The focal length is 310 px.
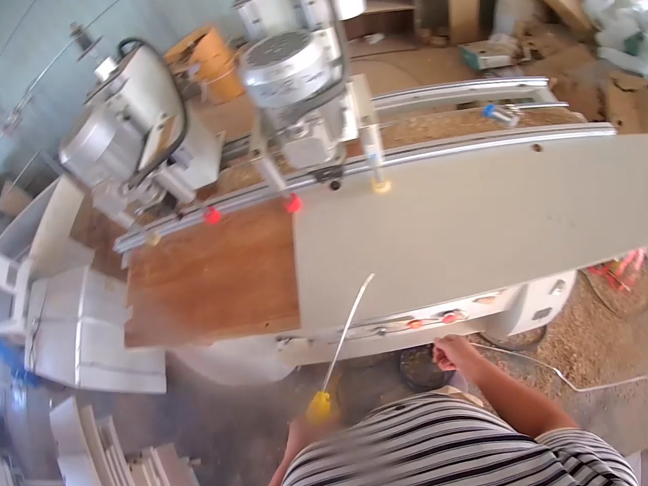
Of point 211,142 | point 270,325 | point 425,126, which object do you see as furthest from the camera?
point 211,142

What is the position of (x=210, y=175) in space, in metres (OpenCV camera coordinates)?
(-0.352, -0.208, 0.907)

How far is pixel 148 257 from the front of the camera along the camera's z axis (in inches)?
37.35

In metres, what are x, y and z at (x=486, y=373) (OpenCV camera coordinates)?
(0.272, 0.225, 0.450)

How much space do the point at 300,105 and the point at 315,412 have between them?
502 mm

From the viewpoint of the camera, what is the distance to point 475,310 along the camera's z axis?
71.6 centimetres

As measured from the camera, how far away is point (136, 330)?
0.878 m

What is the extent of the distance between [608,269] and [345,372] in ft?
4.565

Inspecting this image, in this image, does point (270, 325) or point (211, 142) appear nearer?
point (270, 325)

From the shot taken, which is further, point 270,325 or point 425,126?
point 425,126

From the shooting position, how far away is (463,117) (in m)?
0.753

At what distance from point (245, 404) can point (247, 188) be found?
1.159 meters

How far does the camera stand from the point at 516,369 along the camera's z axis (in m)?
1.096

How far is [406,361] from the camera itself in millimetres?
1244

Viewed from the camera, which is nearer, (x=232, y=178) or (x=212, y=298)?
(x=212, y=298)

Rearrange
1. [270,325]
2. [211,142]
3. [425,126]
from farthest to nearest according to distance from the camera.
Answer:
[211,142] → [425,126] → [270,325]

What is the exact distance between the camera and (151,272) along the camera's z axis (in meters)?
0.912

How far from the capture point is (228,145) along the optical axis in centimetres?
99.3

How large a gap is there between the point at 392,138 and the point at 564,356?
121.0 cm

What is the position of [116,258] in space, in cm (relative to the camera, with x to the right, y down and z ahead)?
(-79.1, 4.5, 99.3)

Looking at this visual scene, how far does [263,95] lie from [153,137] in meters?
0.331

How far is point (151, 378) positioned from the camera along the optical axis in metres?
1.494

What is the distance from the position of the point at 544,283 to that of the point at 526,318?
0.509 feet
